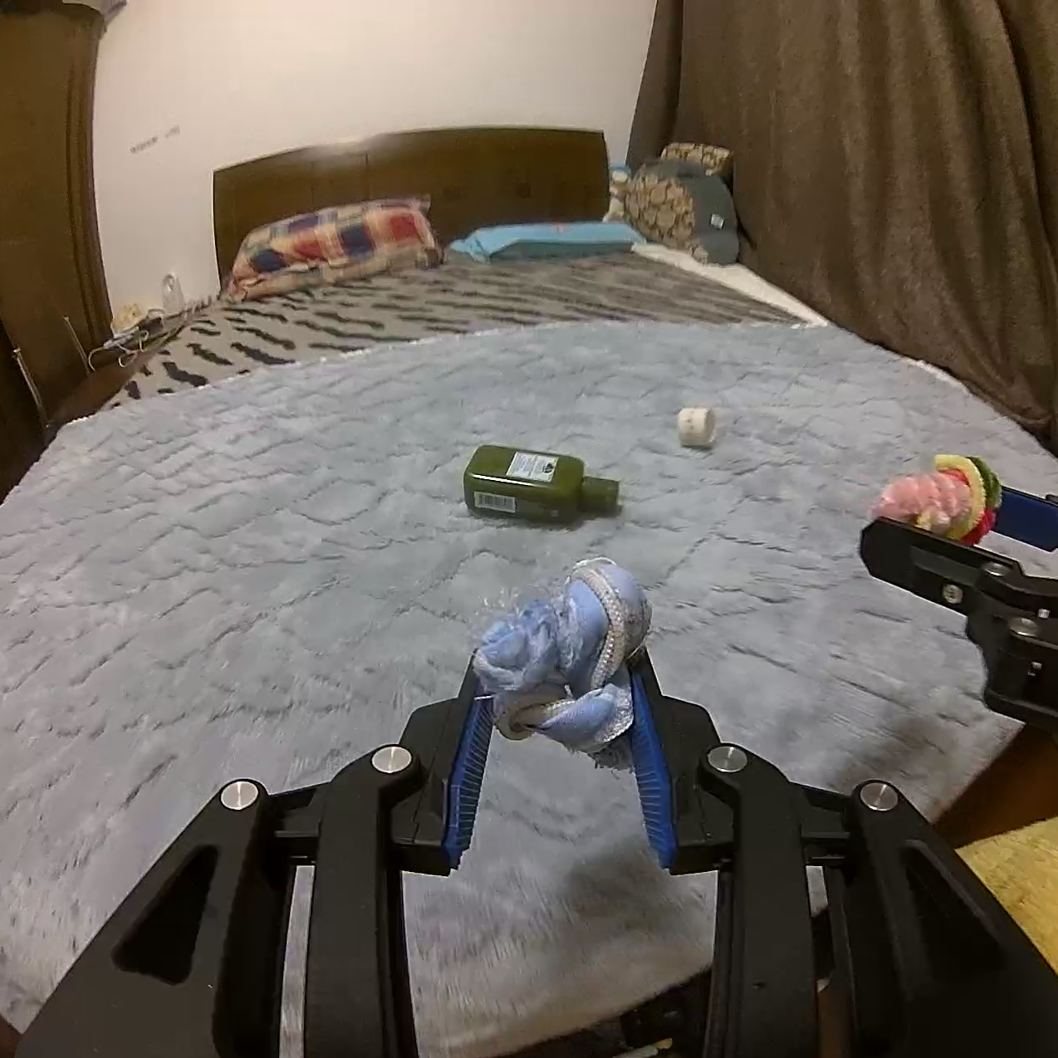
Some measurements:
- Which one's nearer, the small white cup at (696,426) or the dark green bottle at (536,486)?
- The dark green bottle
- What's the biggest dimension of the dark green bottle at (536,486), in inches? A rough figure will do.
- 4 in
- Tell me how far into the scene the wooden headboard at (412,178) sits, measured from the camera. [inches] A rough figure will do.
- 57 in
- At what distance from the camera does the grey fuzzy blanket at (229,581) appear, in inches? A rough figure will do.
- 12 in
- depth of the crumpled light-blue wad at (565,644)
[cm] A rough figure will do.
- 10 cm
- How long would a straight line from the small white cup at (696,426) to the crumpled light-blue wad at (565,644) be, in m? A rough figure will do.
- 0.36 m
